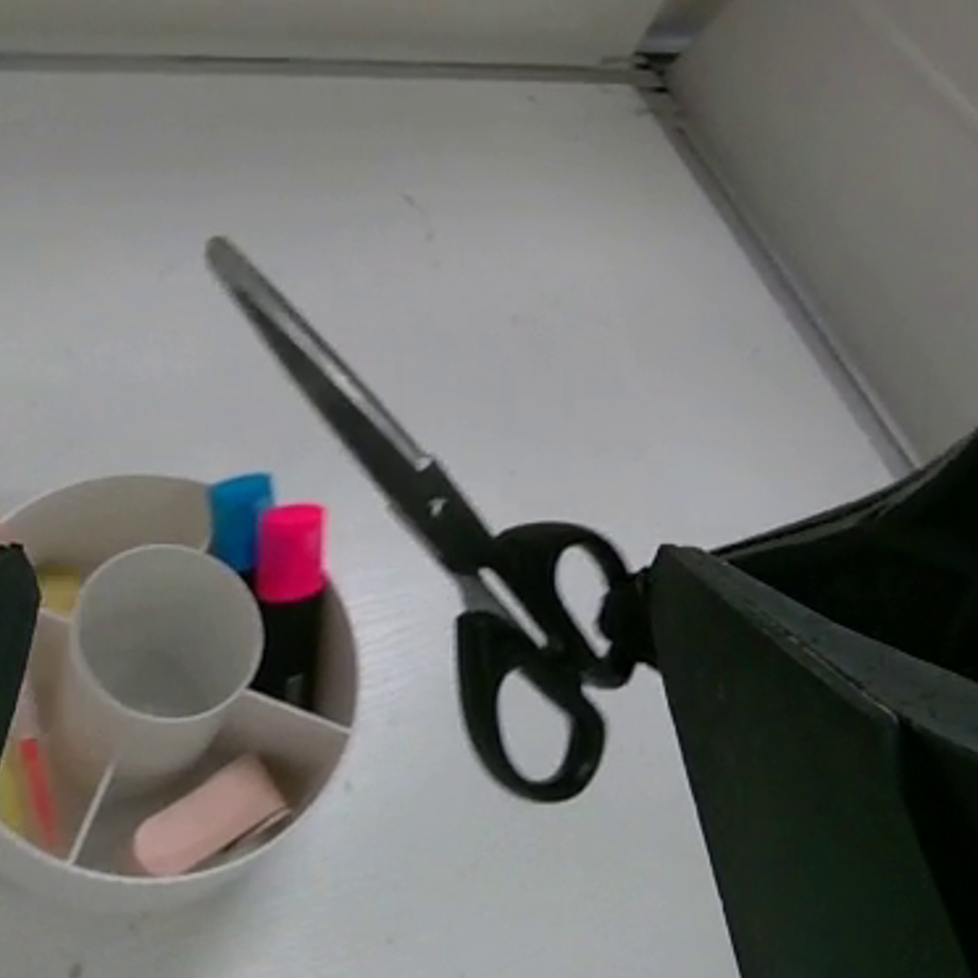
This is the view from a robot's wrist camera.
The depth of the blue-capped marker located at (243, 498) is 37.6 centimetres.
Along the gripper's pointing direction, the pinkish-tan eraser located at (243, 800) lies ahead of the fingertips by 5.3 centimetres.
